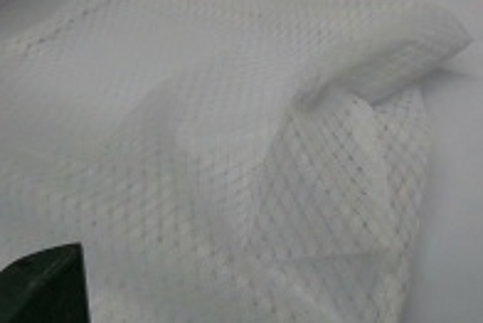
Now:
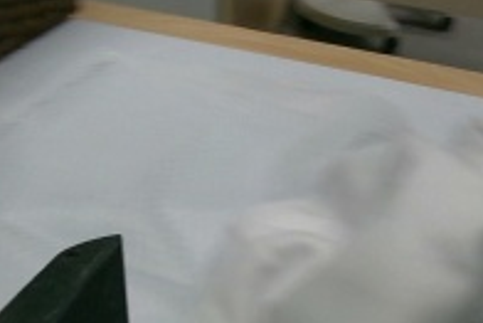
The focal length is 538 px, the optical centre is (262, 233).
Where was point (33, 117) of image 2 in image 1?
[43, 47]
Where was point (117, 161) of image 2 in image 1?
[135, 88]
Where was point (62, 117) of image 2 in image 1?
[75, 45]
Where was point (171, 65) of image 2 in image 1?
out of view
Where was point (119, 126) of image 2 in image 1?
[137, 52]
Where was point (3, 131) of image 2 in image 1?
[12, 63]
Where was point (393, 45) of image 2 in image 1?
out of view
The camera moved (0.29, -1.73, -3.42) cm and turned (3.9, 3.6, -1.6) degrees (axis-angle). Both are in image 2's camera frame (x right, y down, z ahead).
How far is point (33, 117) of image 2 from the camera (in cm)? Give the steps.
Match in image 1: (43, 47)
Lens distortion: small
Corrected for the turn = (43, 47) rotated by (-3.9, -3.6, 1.6) degrees = (13, 76)
Shift in y = 76 - 117 = -41 px
Pixels from centre = 76 - 233 = -157 px
Depth = (focal length · move down - pixels from centre · move ahead) / shift = (538 · (-1.73) - (-157) · (-3.42)) / (-41) = (-930.74 - 536.94) / (-41) = -1467.68 / (-41) = 35.8 cm
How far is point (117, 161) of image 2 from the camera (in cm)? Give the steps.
Match in image 1: (135, 88)
Lens distortion: small
Corrected for the turn = (135, 88) rotated by (-3.9, -3.6, 1.6) degrees = (105, 121)
Shift in y = 121 - 161 = -40 px
Pixels from centre = 121 - 233 = -112 px
Depth = (focal length · move down - pixels from centre · move ahead) / shift = (538 · (-1.73) - (-112) · (-3.42)) / (-40) = (-930.74 - 383.04) / (-40) = -1313.78 / (-40) = 32.8 cm
